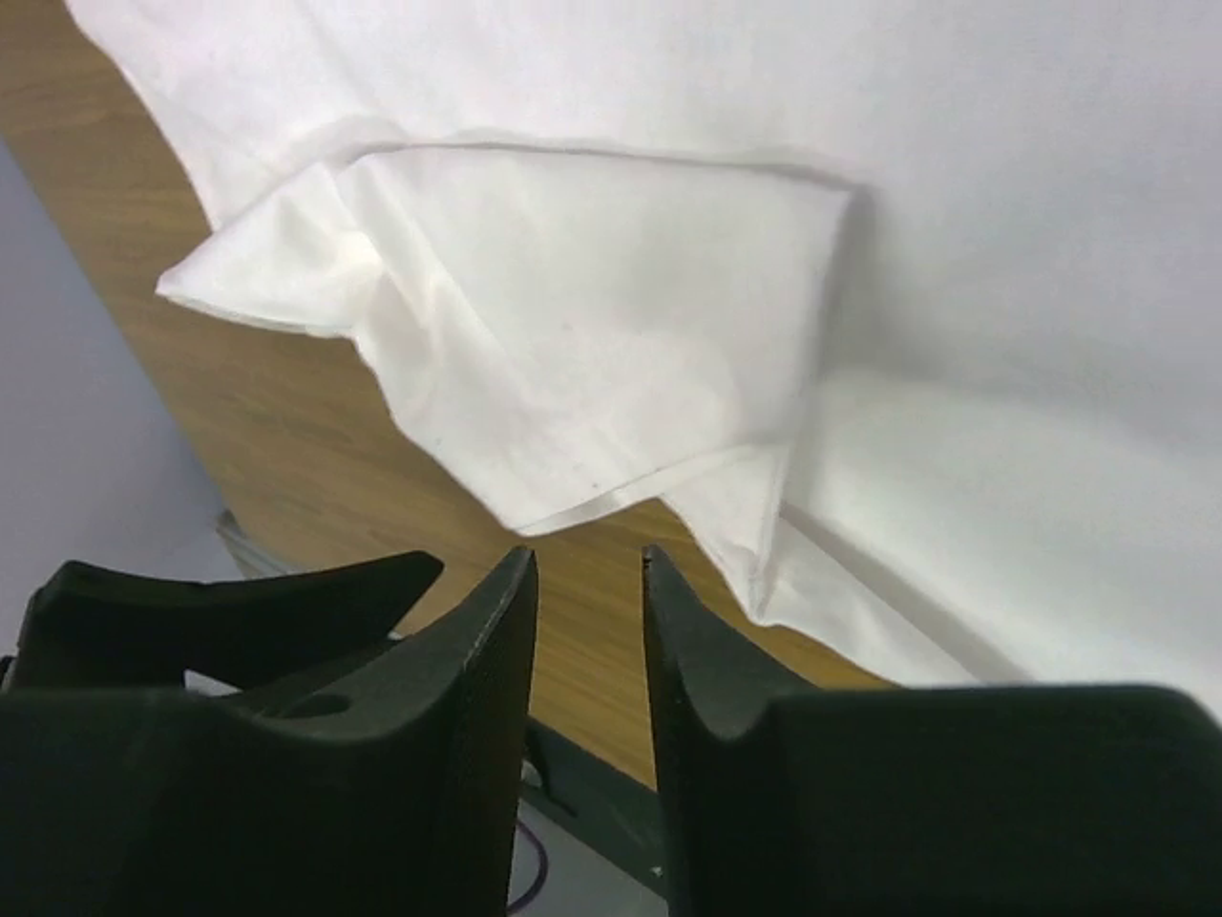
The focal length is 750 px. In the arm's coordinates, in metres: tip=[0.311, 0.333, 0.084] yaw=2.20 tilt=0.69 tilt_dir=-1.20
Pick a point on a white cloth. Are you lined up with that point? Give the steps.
White cloth: at (1003, 507)
Spot straight below the gripper: (757, 404)
Gap right in the image ≈ 0.060 m
Gap up in the image ≈ -0.002 m
Image right, in the arm's axes = (cos(yaw), sin(yaw)) = (cos(2.20), sin(2.20)) = (-0.589, 0.808)
Image up, in the arm's axes = (-sin(yaw), cos(yaw)) = (-0.808, -0.589)
Move = gap right × image right + gap up × image up = 0.060 × (-0.589, 0.808) + (-0.002) × (-0.808, -0.589) = (-0.034, 0.050) m
New position = tip + move = (0.311, 0.333) + (-0.034, 0.050) = (0.277, 0.383) m
Distance to move = √((-0.034)² + 0.050²) = 0.060 m
Lined up (within 0.02 m)? 0.060 ≥ 0.02, so no
